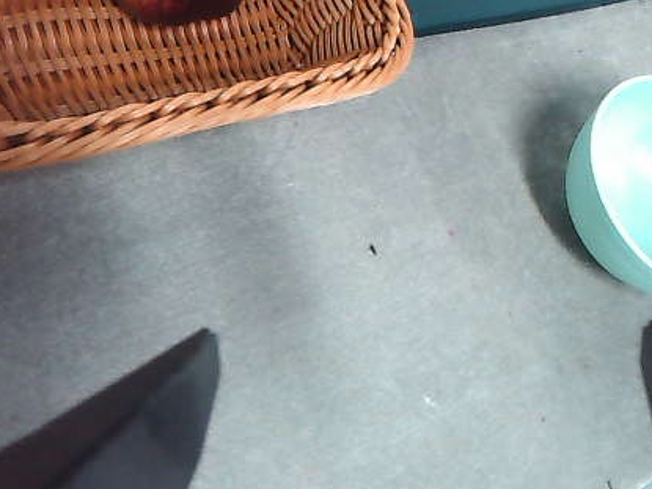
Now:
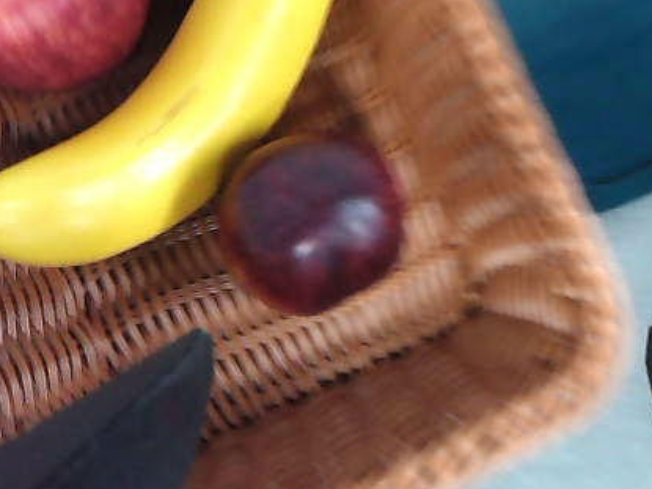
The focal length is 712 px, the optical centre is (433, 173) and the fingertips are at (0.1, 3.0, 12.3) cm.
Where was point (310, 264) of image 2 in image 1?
out of view
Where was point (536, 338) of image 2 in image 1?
[347, 52]
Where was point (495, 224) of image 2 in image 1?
out of view
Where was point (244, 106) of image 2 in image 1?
out of view
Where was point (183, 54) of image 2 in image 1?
out of view
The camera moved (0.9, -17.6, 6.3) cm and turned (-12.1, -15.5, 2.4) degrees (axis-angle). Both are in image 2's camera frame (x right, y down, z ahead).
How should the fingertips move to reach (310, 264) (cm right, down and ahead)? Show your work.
Same point in image 1: out of view, so can't triangulate
Estimated depth ≈ 21.4 cm
Right of the camera = (x - centre x) * depth / focal length = (310 - 433) * 21.4 / 712 = -3.7 cm
Down from the camera = (y - centre y) * depth / focal length = (264 - 173) * 21.4 / 712 = 2.7 cm
From the fingertips = (right, down, depth) - fingertips = (-3.7, 2.7, 21.4) - (0.1, 3.0, 12.3) = (-3.8, -0.3, 9.1) cm
If I closed now, would that point be between the fingertips? no
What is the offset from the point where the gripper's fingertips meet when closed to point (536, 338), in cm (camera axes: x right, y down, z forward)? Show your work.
Same point in image 1: (347, 52)
Lens distortion: small
Without the rotation = (347, 52) rotated by (12.1, 15.5, -2.4) degrees = (534, -113)
Shift in y = -113 - 338 = -451 px
Pixels from centre = -113 - 173 = -286 px
Depth = (focal length * move down - pixels from centre * move ahead) / shift = (712 * (-17.6) - (-286) * 6.3) / (-451) = (-12531.2 - (-1801.8)) / (-451) = -10729.4 / (-451) = 23.8 cm
Right of the camera = (x - centre x) * depth / focal length = (536 - 433) * 23.8 / 712 = 3.4 cm
Down from the camera = (y - centre y) * depth / focal length = (338 - 173) * 23.8 / 712 = 5.5 cm
From the fingertips = (right, down, depth) - fingertips = (3.4, 5.5, 23.8) - (0.1, 3.0, 12.3) = (3.3, 2.5, 11.5) cm
If I closed now, would that point be between the fingertips? no
